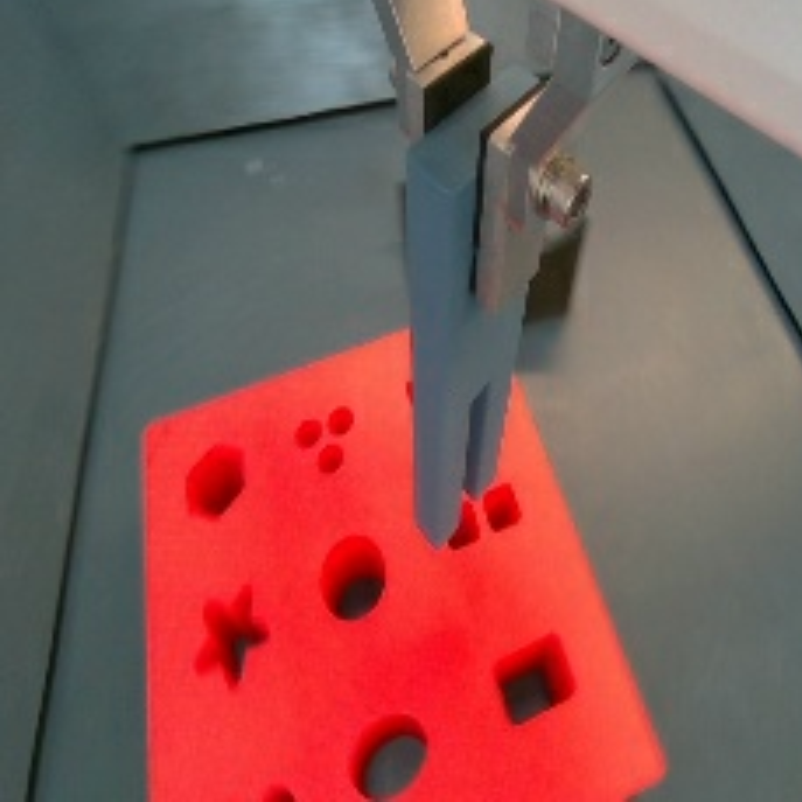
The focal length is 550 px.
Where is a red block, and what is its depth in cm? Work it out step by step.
Pixel: (278, 509)
Edges: (150, 573), (587, 566)
Size in the image = sqrt((587 - 150)^2 + (573 - 566)^2) = 437 px
Actual size: about 23.8 cm
Depth = focal length * actual size / size in the image = 550 * 23.8 / 437 = 30.0 cm
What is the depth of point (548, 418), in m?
0.394
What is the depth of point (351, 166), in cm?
51.7
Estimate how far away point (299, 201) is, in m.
0.497
